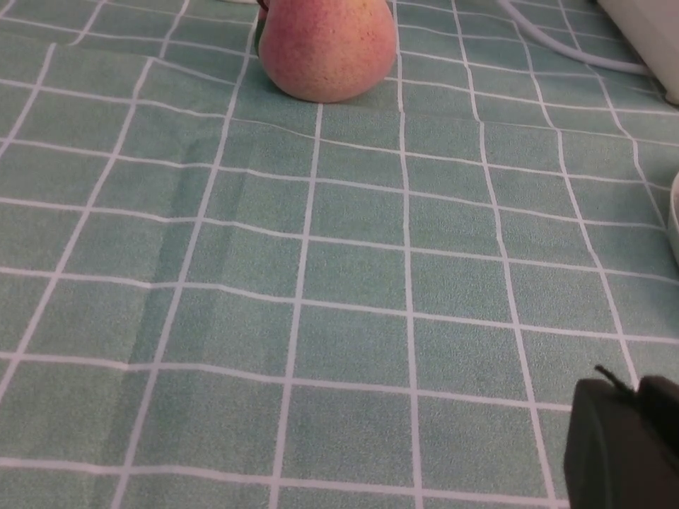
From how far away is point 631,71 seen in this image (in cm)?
46.9

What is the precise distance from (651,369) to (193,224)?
21.0 cm

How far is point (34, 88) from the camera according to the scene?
0.33 metres

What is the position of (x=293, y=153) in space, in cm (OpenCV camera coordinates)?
(-2.4, -5.3, 33.6)

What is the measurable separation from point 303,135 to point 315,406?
16.9 centimetres

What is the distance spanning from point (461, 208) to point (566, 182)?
3.26 inches

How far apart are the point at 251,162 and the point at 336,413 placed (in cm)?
14.6

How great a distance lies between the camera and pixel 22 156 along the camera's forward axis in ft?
0.98

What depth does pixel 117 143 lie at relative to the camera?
316 millimetres

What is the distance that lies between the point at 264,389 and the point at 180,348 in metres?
0.04

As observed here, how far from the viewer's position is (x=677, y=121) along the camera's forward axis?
1.407 feet

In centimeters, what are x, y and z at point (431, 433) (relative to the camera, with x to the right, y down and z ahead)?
(3.3, 6.5, 23.0)

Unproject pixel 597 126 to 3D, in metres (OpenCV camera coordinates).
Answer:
(0.173, -0.087, 0.423)

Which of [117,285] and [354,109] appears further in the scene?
[354,109]

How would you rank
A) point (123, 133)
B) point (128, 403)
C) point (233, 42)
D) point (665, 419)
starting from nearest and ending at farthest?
1. point (665, 419)
2. point (128, 403)
3. point (123, 133)
4. point (233, 42)

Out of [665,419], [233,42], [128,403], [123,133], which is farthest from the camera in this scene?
[233,42]

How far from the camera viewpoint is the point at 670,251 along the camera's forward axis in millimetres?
329

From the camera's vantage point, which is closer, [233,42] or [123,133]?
[123,133]

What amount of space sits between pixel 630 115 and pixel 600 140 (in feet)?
0.15

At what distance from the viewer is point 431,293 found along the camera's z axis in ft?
0.92

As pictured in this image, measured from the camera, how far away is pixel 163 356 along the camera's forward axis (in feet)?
0.77

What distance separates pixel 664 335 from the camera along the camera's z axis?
0.943ft

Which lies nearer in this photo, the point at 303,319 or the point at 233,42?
the point at 303,319
